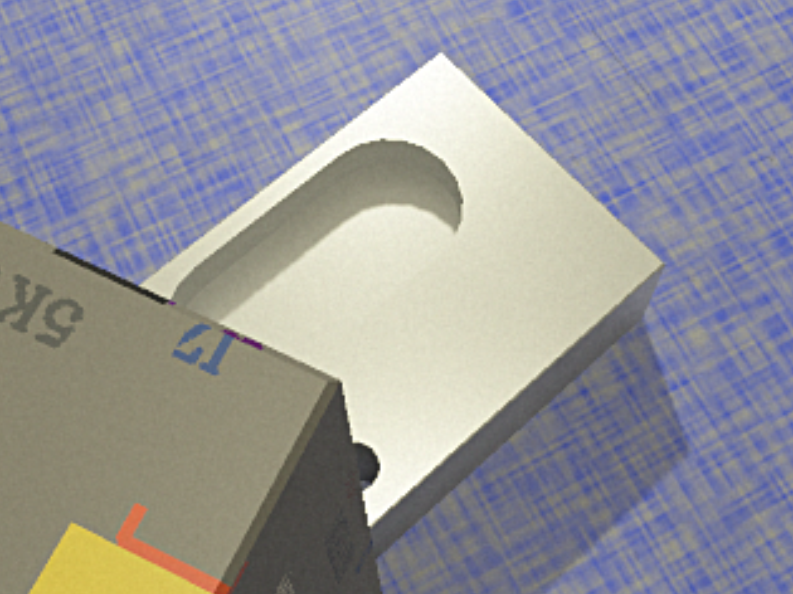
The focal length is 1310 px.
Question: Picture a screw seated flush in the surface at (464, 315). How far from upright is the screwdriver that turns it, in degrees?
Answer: 0°

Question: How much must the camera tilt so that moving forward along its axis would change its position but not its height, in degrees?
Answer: 68°

